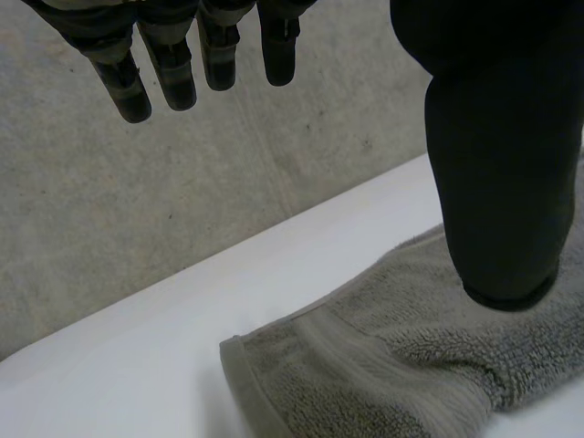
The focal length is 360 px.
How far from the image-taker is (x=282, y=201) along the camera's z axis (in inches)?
28.01

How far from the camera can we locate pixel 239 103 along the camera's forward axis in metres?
0.657

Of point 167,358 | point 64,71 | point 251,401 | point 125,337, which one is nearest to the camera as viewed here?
point 251,401

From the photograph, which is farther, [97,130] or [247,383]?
[97,130]

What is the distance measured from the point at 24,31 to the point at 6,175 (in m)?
0.220

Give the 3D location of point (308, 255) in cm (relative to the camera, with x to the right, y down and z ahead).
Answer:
(2.2, 4.6, 49.5)

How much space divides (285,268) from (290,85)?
0.383m

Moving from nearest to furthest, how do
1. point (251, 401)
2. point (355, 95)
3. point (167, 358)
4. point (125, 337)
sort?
point (251, 401) < point (167, 358) < point (125, 337) < point (355, 95)

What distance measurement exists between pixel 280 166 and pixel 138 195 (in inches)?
10.43

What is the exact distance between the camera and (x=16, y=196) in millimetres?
562

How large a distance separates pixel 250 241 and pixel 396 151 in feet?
1.243

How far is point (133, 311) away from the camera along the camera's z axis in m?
0.544

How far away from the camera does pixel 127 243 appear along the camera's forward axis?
626mm

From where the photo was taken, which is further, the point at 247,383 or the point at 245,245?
the point at 245,245

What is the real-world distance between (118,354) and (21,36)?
49.5 cm

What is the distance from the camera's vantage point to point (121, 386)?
34.7 cm

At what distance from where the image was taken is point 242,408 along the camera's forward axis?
0.260m

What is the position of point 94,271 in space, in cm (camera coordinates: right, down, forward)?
(-34.3, 8.5, 61.4)

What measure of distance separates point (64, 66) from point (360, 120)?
1.757 ft

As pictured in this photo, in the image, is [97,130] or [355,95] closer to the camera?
[97,130]

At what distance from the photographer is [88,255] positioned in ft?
1.995

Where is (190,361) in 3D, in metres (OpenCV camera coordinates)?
(-0.099, 0.135, 0.343)

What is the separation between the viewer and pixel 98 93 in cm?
57.9
